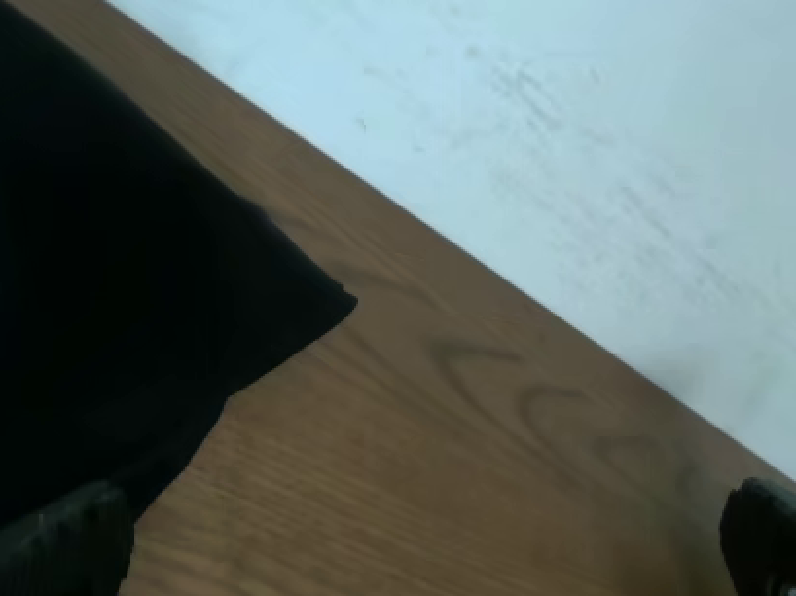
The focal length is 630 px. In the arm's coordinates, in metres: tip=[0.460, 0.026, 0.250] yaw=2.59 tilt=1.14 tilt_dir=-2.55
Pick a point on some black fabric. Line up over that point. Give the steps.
Black fabric: at (57, 291)
Where the gripper would land: (14, 591)
Error right in the picture ~ -0.032 m (measured in the arm's xy plane; from this camera angle, the point appears right of the landing spot)
Error up in the picture ~ 0.100 m
Picture right, in the arm's axes = (cos(yaw), sin(yaw)) = (cos(2.59), sin(2.59)) = (-0.852, 0.524)
Picture up, in the arm's axes = (-sin(yaw), cos(yaw)) = (-0.524, -0.852)
Move = error right * picture right + error up * picture up = -0.032 * (-0.852, 0.524) + 0.100 * (-0.524, -0.852) = (-0.025, -0.102) m
New position = tip + move = (0.460, 0.026) + (-0.025, -0.102) = (0.435, -0.076) m
Length of the move = sqrt((-0.025)**2 + (-0.102)**2) = 0.105 m
Lined up already (within 0.02 m)? 0.105 >= 0.02, so no
